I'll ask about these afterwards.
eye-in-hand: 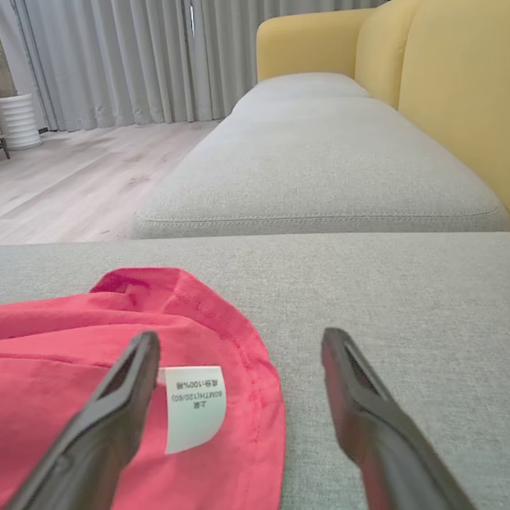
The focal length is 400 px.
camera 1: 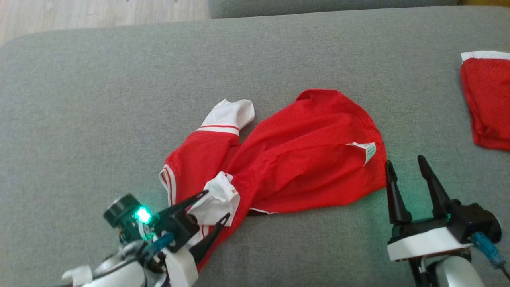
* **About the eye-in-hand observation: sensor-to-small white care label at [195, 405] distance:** 16 centimetres
